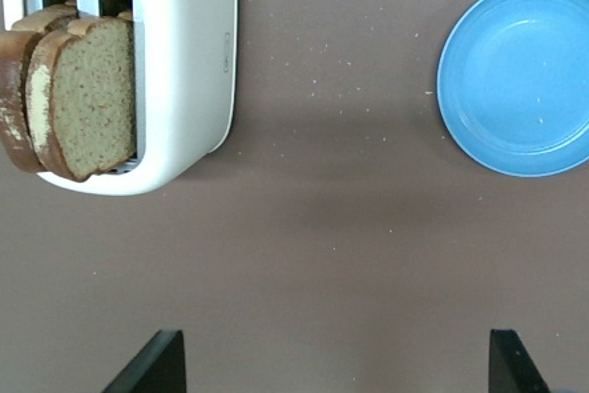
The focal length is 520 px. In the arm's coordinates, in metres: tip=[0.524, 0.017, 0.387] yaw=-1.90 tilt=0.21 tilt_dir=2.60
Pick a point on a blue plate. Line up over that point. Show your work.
Blue plate: pixel (536, 76)
Spot straight below the gripper: (378, 96)
Error right in the picture ~ 0.162 m
Error up in the picture ~ 0.020 m
Picture right, in the arm's axes = (cos(yaw), sin(yaw)) = (cos(-1.90), sin(-1.90)) = (-0.323, -0.946)
Picture up, in the arm's axes = (-sin(yaw), cos(yaw)) = (0.946, -0.323)
Move = error right * picture right + error up * picture up = 0.162 * (-0.323, -0.946) + 0.020 * (0.946, -0.323) = (-0.033, -0.160) m
New position = tip + move = (0.524, 0.017) + (-0.033, -0.160) = (0.491, -0.143) m
Length of the move = sqrt((-0.033)**2 + (-0.160)**2) = 0.163 m
Lined up already (within 0.02 m)? 0.163 >= 0.02, so no
